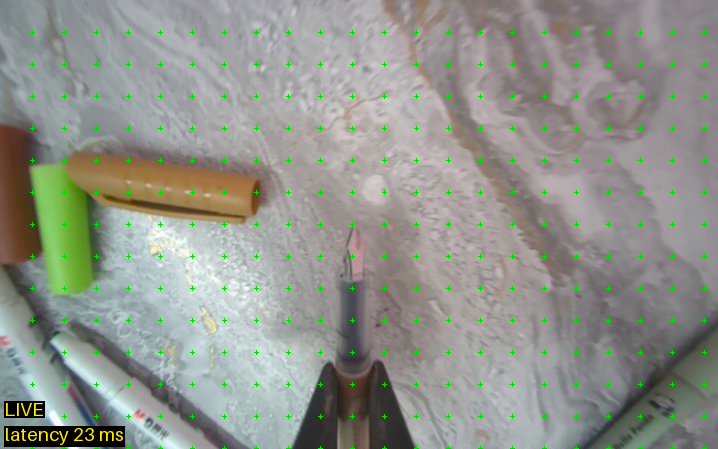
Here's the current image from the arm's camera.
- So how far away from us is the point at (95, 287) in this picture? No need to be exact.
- Roughly 10 centimeters
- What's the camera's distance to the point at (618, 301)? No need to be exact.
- Roughly 12 centimeters
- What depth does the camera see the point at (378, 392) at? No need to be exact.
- Roughly 8 centimeters
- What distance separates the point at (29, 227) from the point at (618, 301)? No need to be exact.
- Roughly 23 centimeters
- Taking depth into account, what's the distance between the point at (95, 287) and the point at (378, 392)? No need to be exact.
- Roughly 11 centimeters
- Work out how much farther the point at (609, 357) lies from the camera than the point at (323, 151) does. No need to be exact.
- Roughly 3 centimeters
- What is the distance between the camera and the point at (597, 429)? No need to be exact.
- Roughly 14 centimeters
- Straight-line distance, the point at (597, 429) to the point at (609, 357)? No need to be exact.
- Roughly 4 centimeters
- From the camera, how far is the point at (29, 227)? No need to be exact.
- Roughly 9 centimeters
